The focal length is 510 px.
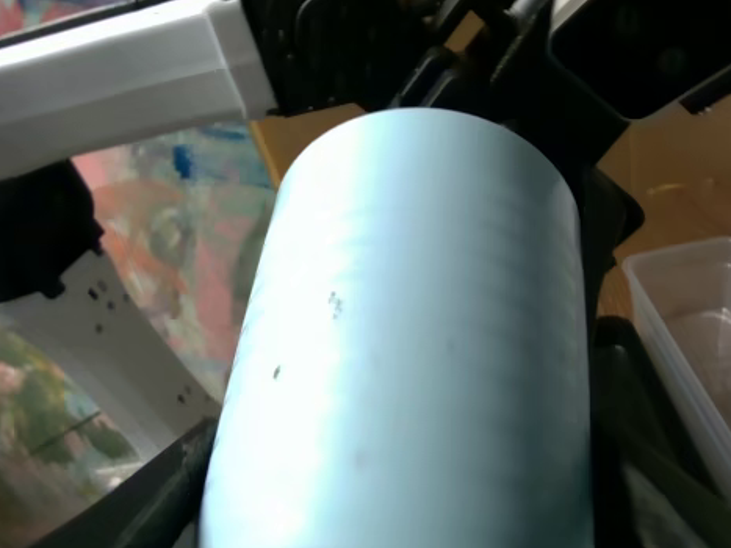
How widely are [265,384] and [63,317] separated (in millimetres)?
304

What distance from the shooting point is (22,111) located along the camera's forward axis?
25.2cm

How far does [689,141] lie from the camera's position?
807mm

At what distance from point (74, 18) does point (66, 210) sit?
0.383ft

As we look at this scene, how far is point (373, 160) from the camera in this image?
0.10 meters

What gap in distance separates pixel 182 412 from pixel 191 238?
0.68 m

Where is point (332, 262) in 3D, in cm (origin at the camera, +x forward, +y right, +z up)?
(8.8, -0.5, 0.2)

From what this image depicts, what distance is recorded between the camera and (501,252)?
87 millimetres

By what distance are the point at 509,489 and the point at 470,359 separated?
0.062 feet

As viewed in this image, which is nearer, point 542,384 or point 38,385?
point 542,384

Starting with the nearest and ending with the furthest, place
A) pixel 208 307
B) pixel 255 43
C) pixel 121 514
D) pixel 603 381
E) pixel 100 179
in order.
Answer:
pixel 121 514 → pixel 255 43 → pixel 603 381 → pixel 100 179 → pixel 208 307

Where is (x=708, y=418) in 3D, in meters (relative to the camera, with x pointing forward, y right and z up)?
(0.400, 0.287, -0.122)

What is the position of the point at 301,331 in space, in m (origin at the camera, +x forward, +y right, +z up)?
(0.083, -0.010, -0.009)

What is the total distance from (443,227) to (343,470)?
0.04 meters

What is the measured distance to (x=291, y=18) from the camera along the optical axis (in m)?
0.21

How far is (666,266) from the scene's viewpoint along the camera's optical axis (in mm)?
569

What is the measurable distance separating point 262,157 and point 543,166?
878 millimetres

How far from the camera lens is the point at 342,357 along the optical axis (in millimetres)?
77

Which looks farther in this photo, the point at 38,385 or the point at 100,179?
the point at 38,385

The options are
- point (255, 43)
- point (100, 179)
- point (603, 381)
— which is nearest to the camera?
point (255, 43)

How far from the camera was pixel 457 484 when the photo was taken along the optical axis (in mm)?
67

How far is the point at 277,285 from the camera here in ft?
0.31
